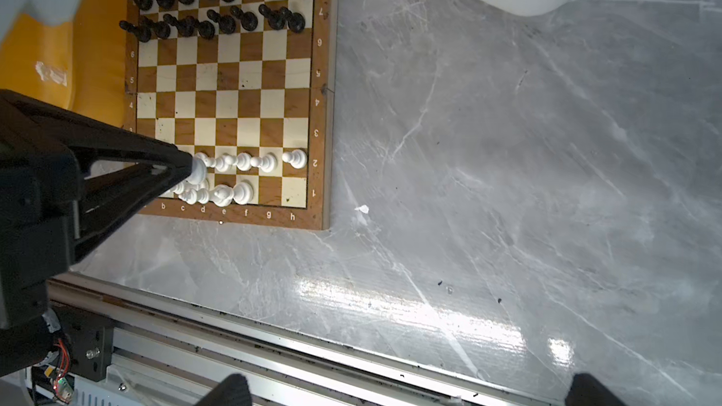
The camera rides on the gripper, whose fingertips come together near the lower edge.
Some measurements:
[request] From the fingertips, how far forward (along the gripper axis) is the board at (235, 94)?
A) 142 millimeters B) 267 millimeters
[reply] B
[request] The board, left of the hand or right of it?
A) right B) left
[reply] B
